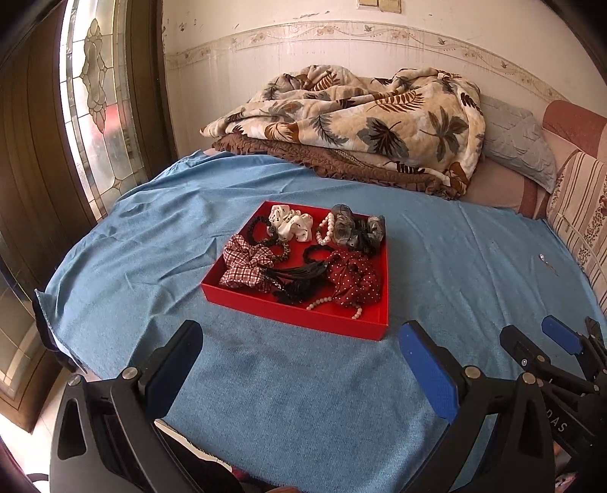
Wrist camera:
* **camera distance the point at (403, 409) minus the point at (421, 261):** -7 in
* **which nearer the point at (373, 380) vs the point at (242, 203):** the point at (373, 380)
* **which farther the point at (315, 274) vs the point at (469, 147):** the point at (469, 147)
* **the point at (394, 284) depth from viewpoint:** 13 in
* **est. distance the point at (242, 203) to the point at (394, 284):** 14 in
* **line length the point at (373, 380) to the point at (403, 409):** 2 in
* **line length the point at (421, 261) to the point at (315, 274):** 8 in
